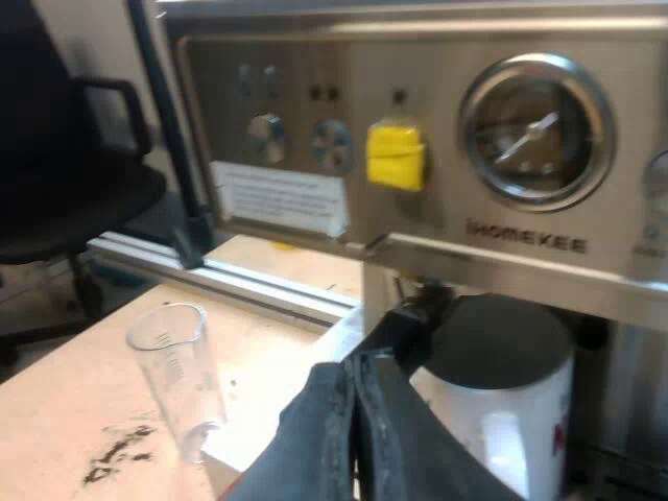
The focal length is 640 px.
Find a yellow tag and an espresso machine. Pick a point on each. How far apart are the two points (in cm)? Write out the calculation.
Yellow tag: at (395, 148), depth ≈ 21.3 cm
Espresso machine: at (462, 146), depth ≈ 20.4 cm
Gap across the image ≈ 2.1 cm
Depth gap = 21.3 - 20.4 = 0.9 cm
Total distance = √(gap across the image² + depth gap²) = √(2.1² + 0.9²) = 2.3 cm
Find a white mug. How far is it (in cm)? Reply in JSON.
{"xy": [495, 380], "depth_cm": 29.4}
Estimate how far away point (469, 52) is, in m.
0.189
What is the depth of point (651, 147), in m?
0.172
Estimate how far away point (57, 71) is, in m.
1.639
